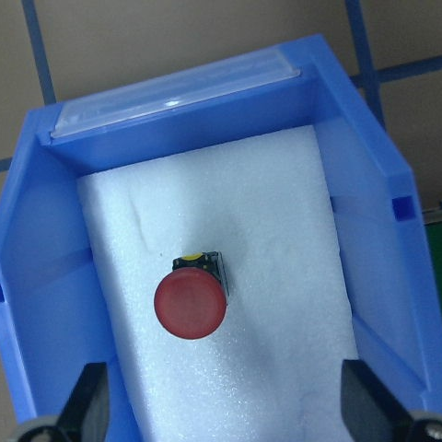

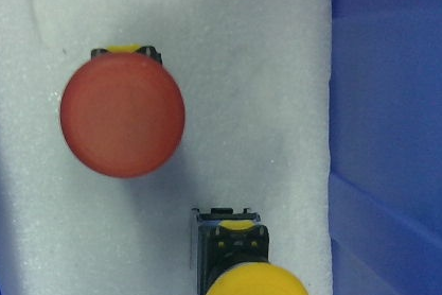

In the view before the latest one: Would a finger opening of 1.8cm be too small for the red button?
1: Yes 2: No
1
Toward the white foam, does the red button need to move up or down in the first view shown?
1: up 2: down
1
